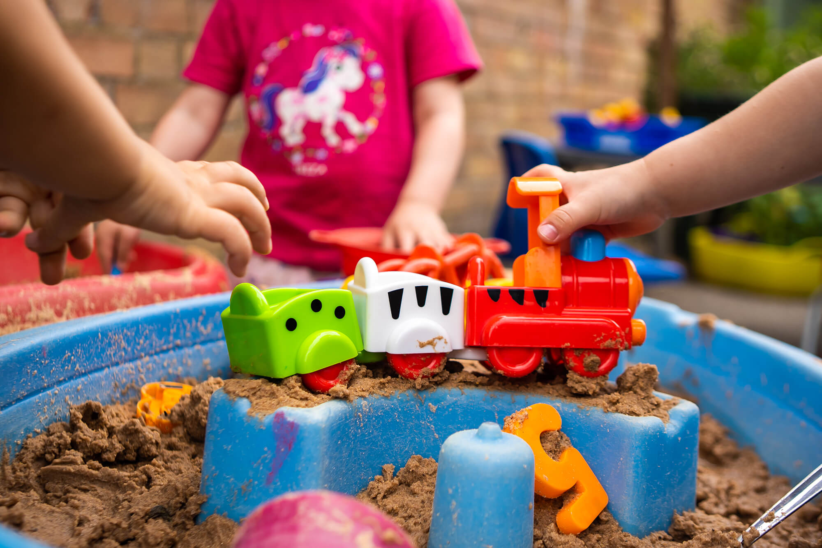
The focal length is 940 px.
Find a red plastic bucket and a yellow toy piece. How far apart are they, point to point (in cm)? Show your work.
Red plastic bucket: pixel (372, 245), depth ≈ 95.4 cm
Yellow toy piece: pixel (559, 469), depth ≈ 63.2 cm
Offset in the image plane ≈ 21.2 cm
Depth offset = 95.4 − 63.2 = 32.2 cm
Straight-line distance = √(offset in the image plane² + depth offset²) = √(21.2² + 32.2²) = 38.6 cm
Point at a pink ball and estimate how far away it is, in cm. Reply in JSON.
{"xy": [319, 524], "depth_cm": 46.0}
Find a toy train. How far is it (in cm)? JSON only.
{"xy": [449, 313], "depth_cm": 67.2}
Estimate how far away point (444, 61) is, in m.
1.10
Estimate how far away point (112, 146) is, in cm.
51.2
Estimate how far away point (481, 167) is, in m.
2.56
